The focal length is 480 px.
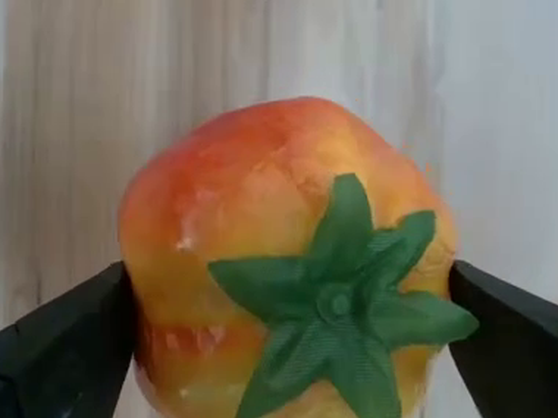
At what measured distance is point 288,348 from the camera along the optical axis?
0.265 ft

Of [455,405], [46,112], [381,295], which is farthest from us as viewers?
[455,405]

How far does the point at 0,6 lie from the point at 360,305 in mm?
126

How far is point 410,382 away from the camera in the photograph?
0.091 m

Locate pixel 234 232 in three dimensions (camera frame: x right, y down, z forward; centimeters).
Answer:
(-0.8, 0.4, 8.2)

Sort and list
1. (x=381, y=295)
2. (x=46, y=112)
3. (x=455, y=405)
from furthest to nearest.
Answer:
(x=455, y=405), (x=46, y=112), (x=381, y=295)

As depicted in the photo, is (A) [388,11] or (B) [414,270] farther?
(A) [388,11]

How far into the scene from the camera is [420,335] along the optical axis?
8.5cm

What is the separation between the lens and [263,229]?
8.2 cm

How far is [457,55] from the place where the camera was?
145mm

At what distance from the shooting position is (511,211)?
0.496ft

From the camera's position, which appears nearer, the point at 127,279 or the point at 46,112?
the point at 127,279

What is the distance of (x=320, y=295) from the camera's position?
0.269 ft

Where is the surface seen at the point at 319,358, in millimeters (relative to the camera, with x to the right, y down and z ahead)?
(7, 25, 81)

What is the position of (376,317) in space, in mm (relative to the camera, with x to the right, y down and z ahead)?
(17, 19, 83)

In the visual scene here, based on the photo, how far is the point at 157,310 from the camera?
0.286 ft

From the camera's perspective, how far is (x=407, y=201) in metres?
0.092

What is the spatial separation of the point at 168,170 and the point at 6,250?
0.074 metres

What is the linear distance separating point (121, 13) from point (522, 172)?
0.128 metres

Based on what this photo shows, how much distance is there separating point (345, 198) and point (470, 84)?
86 mm

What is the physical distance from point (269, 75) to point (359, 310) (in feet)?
0.264

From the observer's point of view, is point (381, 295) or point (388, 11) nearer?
point (381, 295)

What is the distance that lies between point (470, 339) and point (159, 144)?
0.306ft
